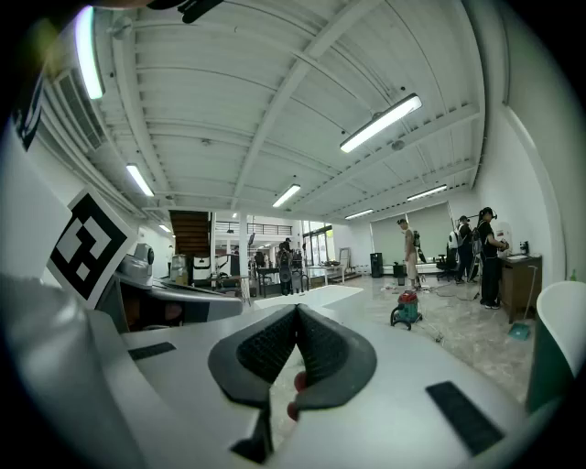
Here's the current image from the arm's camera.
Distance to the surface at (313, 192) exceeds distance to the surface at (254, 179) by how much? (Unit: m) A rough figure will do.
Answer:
0.8
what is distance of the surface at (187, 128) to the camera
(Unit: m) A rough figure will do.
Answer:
1.4
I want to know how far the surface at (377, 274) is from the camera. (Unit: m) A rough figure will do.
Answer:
5.3
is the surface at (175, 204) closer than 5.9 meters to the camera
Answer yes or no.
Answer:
yes
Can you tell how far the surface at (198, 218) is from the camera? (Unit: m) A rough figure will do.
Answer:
4.3
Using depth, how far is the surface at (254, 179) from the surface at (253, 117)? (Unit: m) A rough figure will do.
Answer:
1.6
